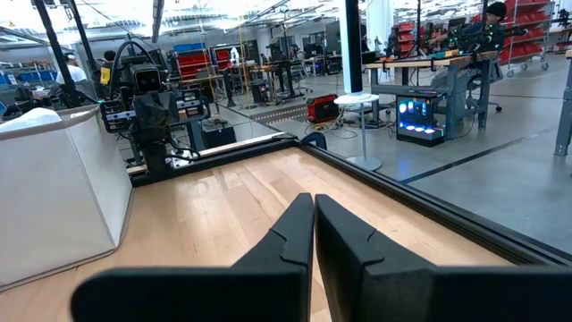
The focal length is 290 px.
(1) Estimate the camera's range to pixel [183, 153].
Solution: ~32 in.
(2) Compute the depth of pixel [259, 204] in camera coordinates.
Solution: ~21 in.
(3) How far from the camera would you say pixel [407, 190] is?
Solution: ~19 in.
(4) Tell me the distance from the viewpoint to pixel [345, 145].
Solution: ~144 in.
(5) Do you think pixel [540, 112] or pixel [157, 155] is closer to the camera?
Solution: Pixel [157, 155].
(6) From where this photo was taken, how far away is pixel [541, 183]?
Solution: ~86 in.
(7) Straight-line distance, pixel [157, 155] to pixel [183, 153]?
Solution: ~4 in.
